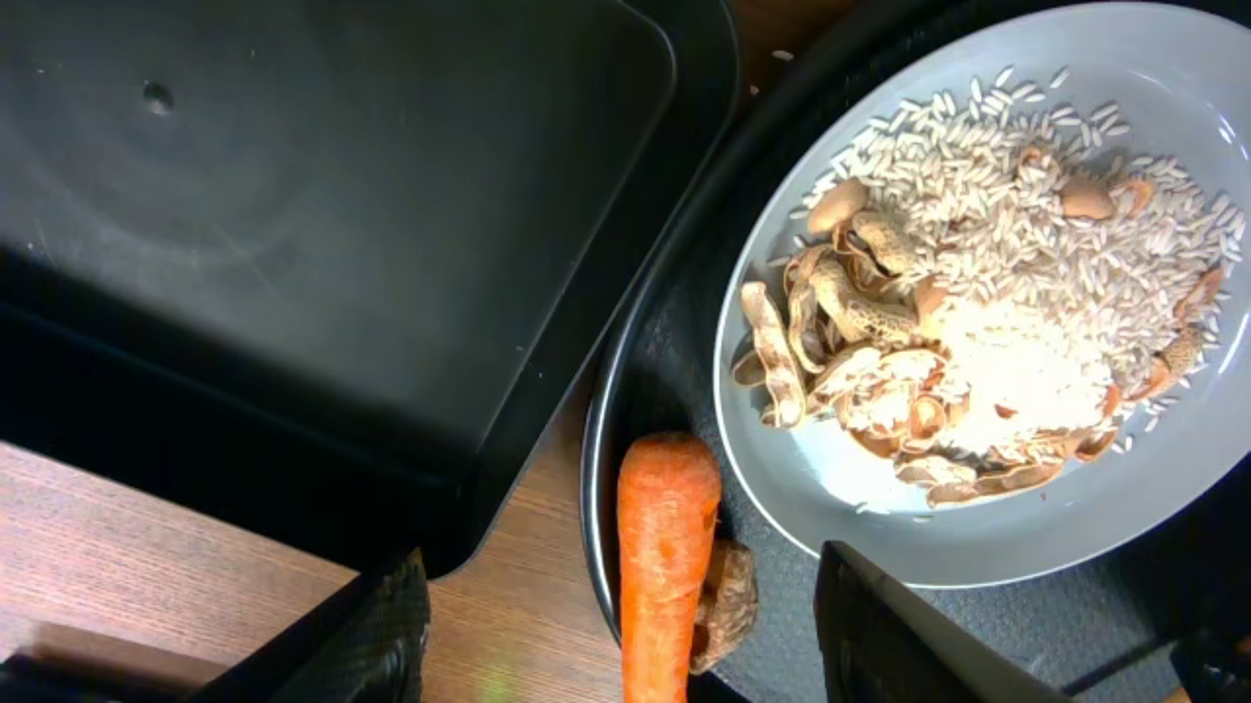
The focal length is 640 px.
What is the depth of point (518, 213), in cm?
18.9
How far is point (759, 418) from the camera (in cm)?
21.0
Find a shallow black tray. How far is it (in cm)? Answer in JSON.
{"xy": [341, 194], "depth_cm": 18.5}
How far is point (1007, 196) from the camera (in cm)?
17.9
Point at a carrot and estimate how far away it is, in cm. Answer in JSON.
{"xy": [671, 479], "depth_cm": 19.5}
